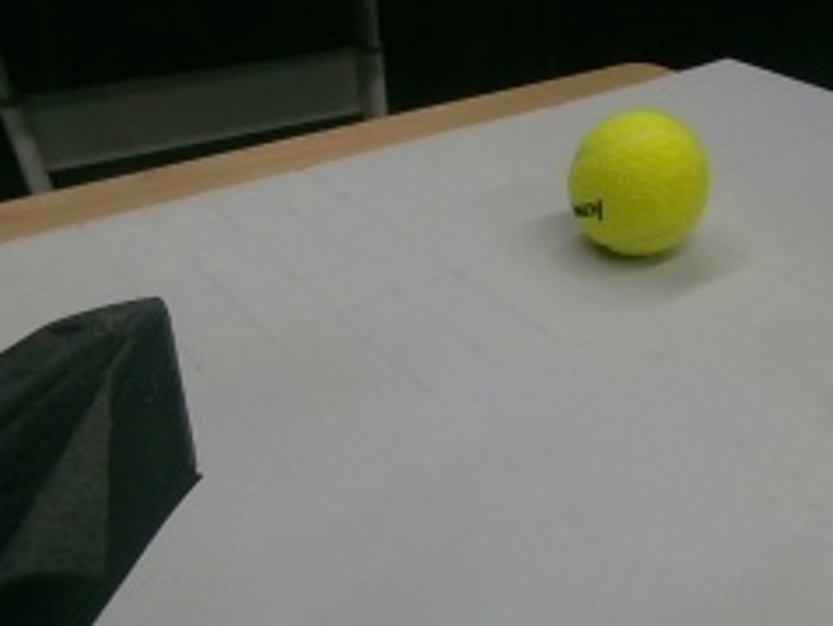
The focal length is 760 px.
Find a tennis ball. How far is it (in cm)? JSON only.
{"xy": [638, 169], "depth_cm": 32.9}
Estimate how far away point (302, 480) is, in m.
0.243
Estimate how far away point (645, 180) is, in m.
0.330
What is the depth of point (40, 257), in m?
0.351
